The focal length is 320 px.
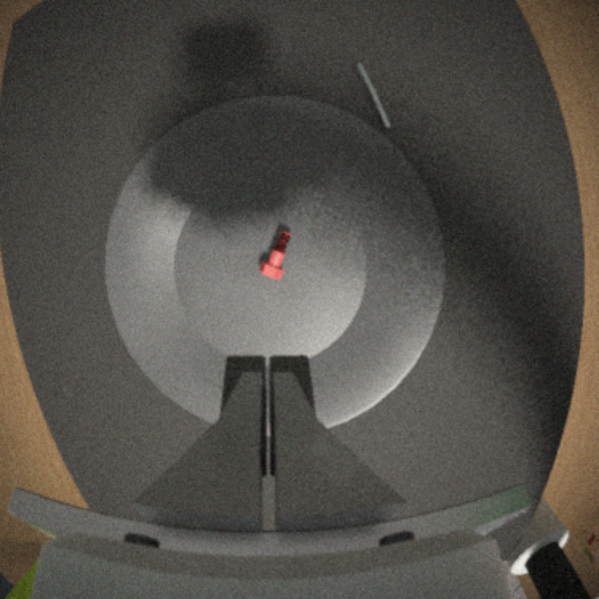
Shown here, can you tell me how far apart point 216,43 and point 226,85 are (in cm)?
4.0

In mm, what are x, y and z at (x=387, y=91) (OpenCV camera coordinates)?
(61, -137, 176)

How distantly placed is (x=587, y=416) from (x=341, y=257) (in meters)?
1.50

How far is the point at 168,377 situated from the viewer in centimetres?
20.0

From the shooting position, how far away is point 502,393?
0.690ft

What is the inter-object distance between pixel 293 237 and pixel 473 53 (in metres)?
0.20

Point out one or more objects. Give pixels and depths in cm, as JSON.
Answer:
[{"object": "plate", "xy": [234, 224], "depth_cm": 19.2}, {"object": "bolt", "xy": [277, 257], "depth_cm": 18.5}]

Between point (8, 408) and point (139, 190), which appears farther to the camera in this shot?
point (8, 408)

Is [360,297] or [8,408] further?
[8,408]

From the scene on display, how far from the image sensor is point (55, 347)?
0.22 m

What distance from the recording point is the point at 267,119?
169mm

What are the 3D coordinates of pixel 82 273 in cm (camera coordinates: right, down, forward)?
(-16.7, -2.0, 20.6)

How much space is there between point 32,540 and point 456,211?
9.907 ft

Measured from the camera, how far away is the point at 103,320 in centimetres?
21.2

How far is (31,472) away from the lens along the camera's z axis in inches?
43.16

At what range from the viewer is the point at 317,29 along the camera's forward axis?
168mm

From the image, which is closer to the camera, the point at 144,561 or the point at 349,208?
the point at 144,561

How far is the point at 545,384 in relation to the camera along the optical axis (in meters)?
0.21
